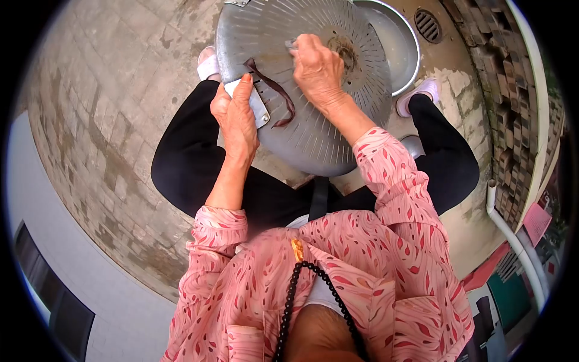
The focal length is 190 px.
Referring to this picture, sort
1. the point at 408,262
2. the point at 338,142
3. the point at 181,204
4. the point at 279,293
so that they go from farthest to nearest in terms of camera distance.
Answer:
the point at 338,142
the point at 181,204
the point at 279,293
the point at 408,262

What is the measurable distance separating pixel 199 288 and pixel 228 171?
0.539ft

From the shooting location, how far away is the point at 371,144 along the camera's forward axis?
0.776ft

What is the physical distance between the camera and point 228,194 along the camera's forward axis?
9.89 inches

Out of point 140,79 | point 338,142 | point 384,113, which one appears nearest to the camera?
point 338,142

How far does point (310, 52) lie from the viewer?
197 mm

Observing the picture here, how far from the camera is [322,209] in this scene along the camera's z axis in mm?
350

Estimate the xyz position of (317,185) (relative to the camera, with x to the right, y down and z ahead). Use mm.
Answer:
(59, 13, 398)

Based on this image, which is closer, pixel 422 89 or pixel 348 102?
pixel 348 102

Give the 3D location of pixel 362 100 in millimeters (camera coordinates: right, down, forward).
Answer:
(159, -172, 359)

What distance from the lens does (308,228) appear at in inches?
10.68

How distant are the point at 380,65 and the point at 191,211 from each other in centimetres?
56.4

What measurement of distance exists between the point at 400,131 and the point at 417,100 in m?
0.193

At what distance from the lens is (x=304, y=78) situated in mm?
228

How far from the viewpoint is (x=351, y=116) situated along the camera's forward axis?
0.779 ft

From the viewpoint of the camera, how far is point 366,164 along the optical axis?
255 millimetres

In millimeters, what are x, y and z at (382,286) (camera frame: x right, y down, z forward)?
(80, 92, 125)

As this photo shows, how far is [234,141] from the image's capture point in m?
0.224

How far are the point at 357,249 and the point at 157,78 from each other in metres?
0.804

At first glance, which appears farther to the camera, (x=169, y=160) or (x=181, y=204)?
(x=181, y=204)

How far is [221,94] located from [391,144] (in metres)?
0.242

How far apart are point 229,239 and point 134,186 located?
0.931 m

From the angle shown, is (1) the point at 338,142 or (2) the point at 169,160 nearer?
(2) the point at 169,160
